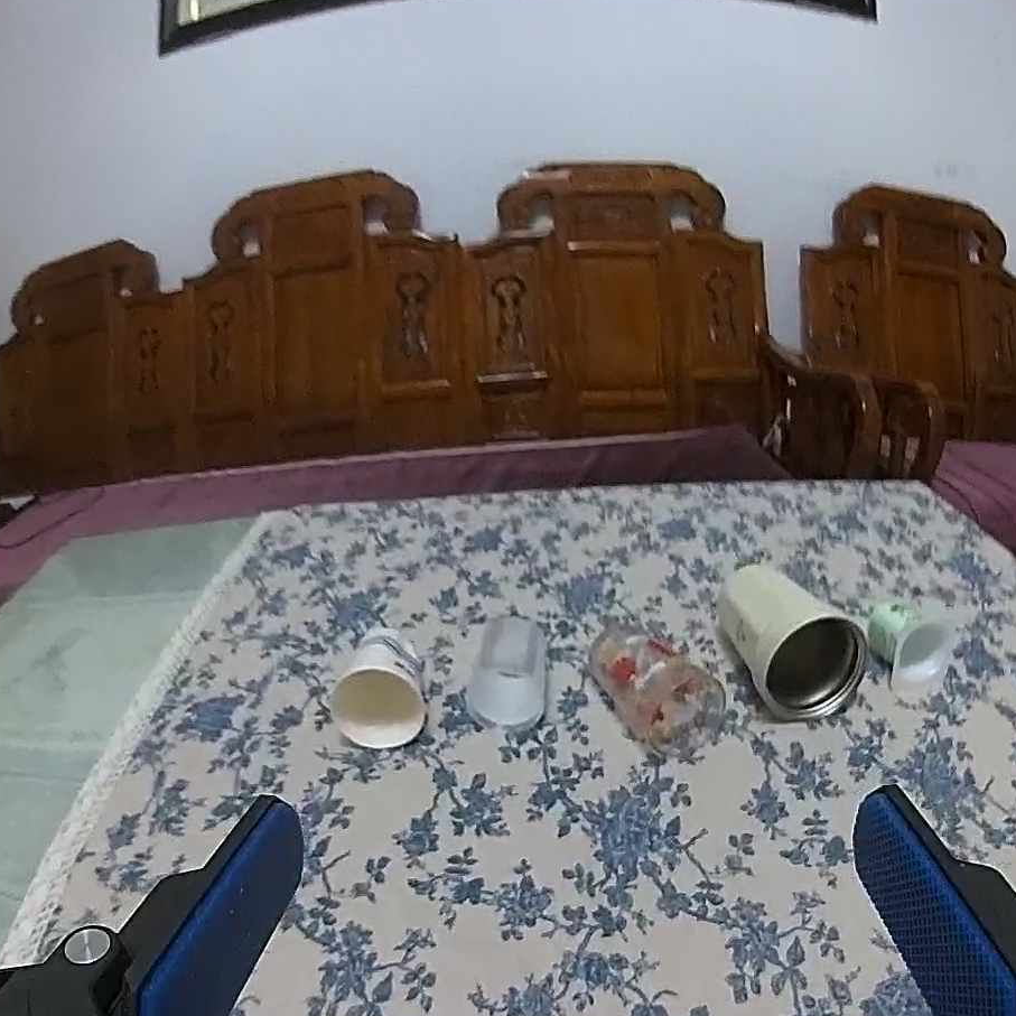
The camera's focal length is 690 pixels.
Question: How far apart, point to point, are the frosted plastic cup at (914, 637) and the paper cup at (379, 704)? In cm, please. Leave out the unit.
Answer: 44

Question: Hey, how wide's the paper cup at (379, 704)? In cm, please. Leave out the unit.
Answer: 7

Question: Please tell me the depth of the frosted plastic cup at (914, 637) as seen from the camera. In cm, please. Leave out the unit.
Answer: 54

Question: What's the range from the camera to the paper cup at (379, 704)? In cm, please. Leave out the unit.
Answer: 49

